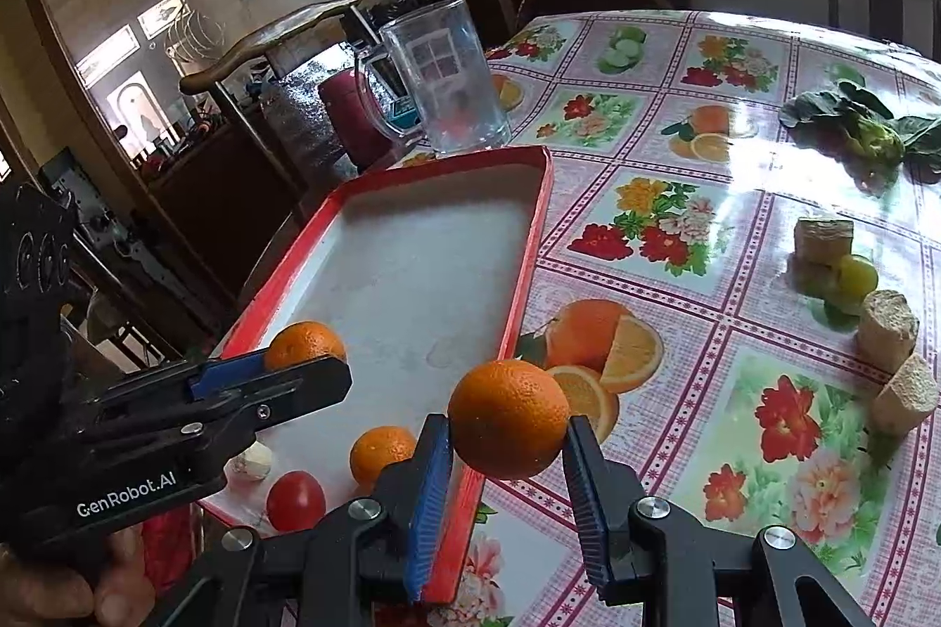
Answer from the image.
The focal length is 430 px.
[request] Please identify which of the tray and the orange @ 510,413 is nearest the camera.
[reply] The orange is closer to the camera.
[request] need width of the orange @ 510,413
Answer in cm. Roughly is fine.
[reply] I'd put it at 3 cm.
